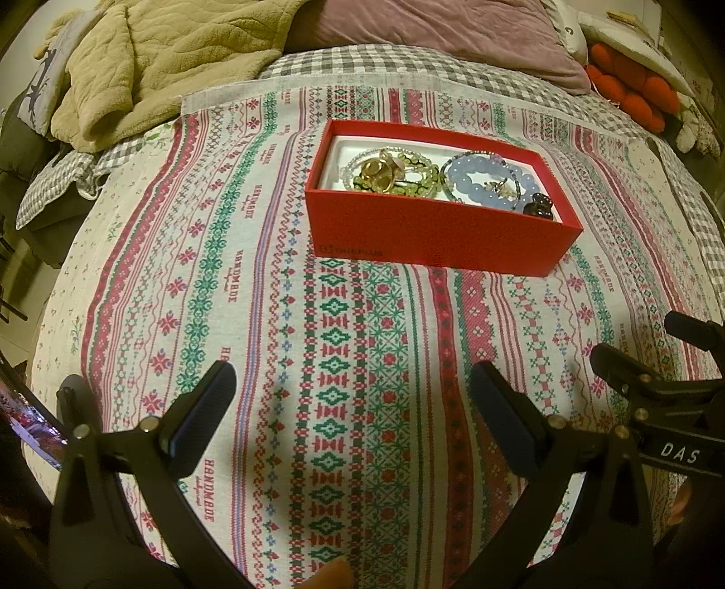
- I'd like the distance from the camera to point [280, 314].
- 16.4cm.
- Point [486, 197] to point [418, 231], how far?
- 6.0cm.
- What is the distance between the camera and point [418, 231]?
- 15.6cm.
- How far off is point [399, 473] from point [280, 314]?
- 11.3cm.
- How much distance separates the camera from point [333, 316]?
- 16.3cm.
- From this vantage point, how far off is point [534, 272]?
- 17.2cm.
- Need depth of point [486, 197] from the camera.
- 16.6cm.
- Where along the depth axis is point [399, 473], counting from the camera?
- 11.7cm.
